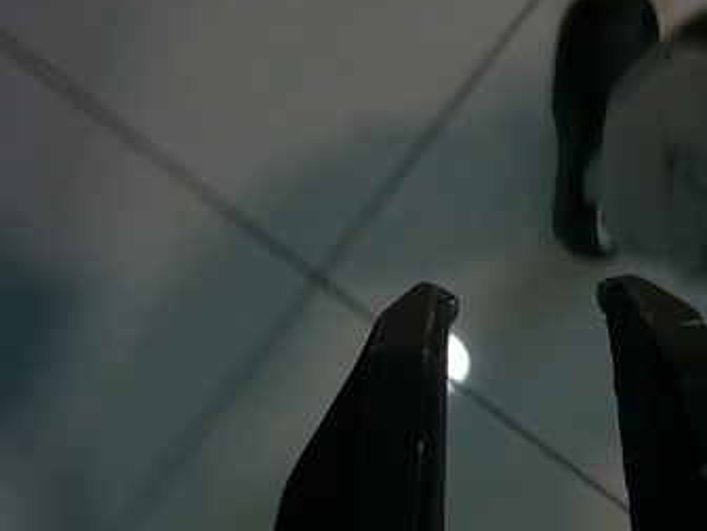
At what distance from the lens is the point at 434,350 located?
92 mm

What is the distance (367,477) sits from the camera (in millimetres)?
78

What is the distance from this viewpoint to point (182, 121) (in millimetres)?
607

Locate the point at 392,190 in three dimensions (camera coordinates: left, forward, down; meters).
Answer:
(-0.028, 0.598, -0.052)

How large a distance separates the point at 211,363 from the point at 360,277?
133mm

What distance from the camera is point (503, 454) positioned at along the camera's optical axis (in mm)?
627

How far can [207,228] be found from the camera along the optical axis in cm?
62.5

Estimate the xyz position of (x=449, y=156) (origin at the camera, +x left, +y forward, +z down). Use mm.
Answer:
(-66, 588, -75)

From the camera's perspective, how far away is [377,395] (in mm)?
86

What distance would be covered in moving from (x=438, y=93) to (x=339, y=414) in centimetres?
51.1

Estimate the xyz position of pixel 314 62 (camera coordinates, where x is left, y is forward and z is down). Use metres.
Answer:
(0.026, 0.583, -0.139)

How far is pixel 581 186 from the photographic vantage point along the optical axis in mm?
576

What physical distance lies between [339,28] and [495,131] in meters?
0.127

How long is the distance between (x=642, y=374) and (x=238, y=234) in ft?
1.777

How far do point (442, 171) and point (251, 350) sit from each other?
0.632 ft

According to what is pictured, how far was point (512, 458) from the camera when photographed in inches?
24.65

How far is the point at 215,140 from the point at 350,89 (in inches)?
3.98

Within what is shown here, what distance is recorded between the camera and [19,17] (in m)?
0.617
